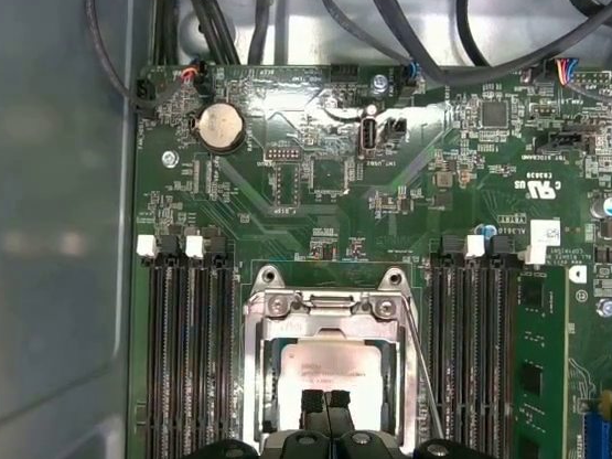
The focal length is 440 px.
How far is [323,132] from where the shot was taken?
7.82 inches

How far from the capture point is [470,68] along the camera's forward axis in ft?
0.650

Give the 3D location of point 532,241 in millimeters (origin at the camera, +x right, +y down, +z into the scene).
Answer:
(100, 5, 193)

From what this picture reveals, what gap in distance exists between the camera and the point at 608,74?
0.647ft

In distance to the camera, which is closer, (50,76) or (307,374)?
(50,76)

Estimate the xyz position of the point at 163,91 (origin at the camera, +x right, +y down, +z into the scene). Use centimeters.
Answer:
(-6.6, -6.4, 20.2)

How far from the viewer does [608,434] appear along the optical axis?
17.7 centimetres

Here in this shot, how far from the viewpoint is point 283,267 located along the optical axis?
19.5cm

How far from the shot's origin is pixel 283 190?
19.7 cm

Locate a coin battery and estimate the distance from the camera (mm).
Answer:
(221,126), 193 mm

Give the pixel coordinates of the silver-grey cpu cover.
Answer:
[331, 302]

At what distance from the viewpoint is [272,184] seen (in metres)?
0.198

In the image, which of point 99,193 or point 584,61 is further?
point 584,61

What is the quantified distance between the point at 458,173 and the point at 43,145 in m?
0.162

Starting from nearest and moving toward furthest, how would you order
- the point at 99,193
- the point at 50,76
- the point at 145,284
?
the point at 50,76 < the point at 99,193 < the point at 145,284

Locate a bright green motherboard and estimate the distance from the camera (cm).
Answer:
(337, 192), 19.7 cm

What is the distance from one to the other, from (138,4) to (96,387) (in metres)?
0.171

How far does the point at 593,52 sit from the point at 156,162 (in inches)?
8.33

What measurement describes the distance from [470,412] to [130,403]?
14.9cm

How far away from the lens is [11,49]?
12.1cm
